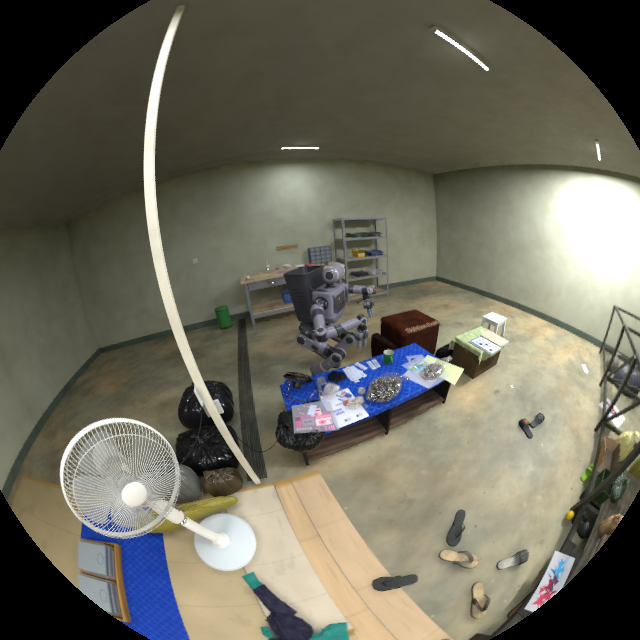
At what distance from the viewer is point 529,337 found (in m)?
2.166

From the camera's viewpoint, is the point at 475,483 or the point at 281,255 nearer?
the point at 475,483

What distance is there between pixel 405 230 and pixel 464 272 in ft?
5.665

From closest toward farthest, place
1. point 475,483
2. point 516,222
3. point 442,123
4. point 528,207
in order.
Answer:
1. point 475,483
2. point 442,123
3. point 528,207
4. point 516,222

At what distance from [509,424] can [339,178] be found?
14.686 ft

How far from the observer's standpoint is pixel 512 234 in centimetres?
280.6

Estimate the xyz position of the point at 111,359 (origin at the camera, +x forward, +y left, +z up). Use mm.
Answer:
(2732, 3939, -746)

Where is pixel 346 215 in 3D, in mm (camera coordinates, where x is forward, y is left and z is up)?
(3900, -516, 2036)

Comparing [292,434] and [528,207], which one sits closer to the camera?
[292,434]

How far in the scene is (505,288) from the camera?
3.296 meters

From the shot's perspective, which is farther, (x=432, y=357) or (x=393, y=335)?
(x=393, y=335)

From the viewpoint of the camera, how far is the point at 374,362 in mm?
1698

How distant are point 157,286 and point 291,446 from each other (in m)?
3.748

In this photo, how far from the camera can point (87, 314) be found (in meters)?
2.648

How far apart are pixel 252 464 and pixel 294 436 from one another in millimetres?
565

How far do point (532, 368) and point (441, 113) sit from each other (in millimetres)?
3107

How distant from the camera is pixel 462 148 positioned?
2228mm

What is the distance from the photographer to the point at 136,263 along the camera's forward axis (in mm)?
2857

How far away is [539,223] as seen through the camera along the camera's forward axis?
7.092 feet

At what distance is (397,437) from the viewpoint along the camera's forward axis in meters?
1.373

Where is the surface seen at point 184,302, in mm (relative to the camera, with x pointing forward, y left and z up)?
(3444, 2470, 319)

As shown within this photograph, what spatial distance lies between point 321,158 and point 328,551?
5.000 metres

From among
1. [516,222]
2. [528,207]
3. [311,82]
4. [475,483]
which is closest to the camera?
[475,483]
